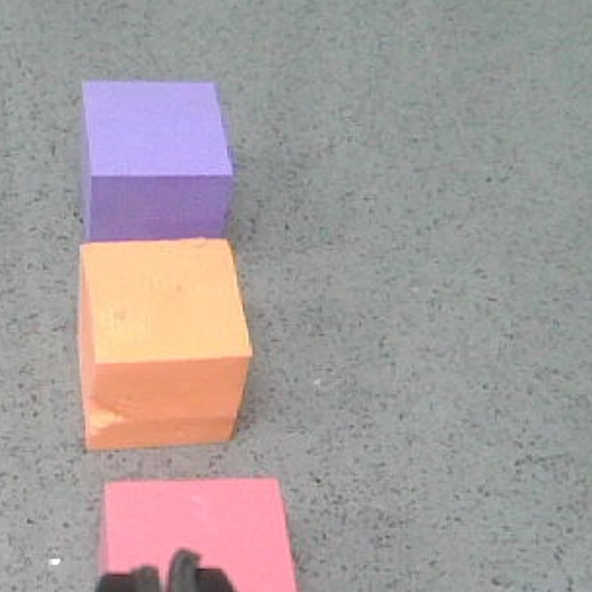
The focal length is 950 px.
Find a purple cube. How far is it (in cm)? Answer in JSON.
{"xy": [156, 160], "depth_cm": 40.4}
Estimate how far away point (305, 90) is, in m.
0.534
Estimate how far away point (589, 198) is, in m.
0.503
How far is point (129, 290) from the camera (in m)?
0.360
